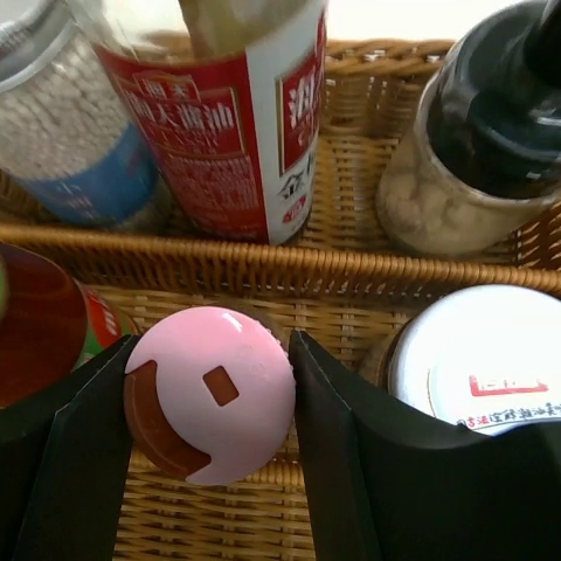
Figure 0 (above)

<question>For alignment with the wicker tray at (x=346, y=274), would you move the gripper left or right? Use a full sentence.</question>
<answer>Horizontally, the wicker tray at (x=346, y=274) is offset from the gripper to the right.</answer>
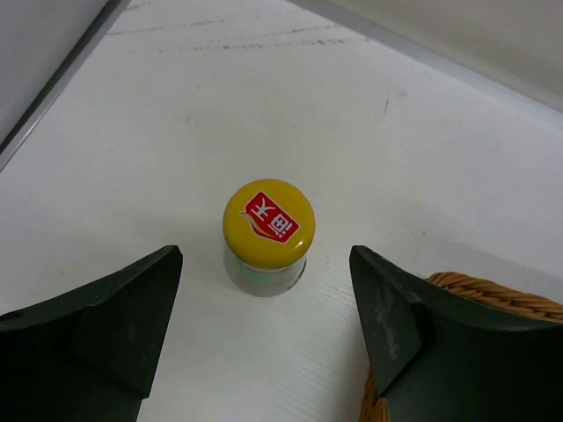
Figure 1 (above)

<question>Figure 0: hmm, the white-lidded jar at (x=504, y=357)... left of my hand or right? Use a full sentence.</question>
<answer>Relative to the gripper, the white-lidded jar at (x=504, y=357) is on the right.</answer>
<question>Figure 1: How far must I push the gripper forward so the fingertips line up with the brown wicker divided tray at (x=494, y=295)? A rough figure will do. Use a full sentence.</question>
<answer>For the fingertips to be even with the brown wicker divided tray at (x=494, y=295), the arm must advance 30 millimeters.</answer>
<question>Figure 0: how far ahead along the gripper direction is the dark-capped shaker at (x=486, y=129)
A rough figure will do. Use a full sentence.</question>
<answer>Along the tool axis, the dark-capped shaker at (x=486, y=129) sits beyond the tool tip by 39 millimeters.</answer>
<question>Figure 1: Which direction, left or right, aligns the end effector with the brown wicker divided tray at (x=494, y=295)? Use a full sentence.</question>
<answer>The brown wicker divided tray at (x=494, y=295) lies to the gripper's right.</answer>
